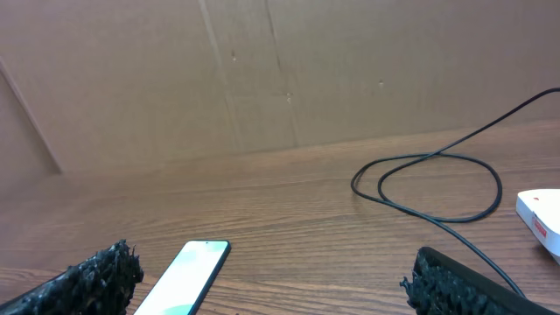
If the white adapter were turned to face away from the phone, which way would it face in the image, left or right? Right
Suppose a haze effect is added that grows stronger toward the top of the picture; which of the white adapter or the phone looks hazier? The white adapter
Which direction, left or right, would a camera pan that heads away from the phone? Right
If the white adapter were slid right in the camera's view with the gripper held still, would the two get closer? No
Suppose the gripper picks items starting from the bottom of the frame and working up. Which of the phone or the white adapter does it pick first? The phone
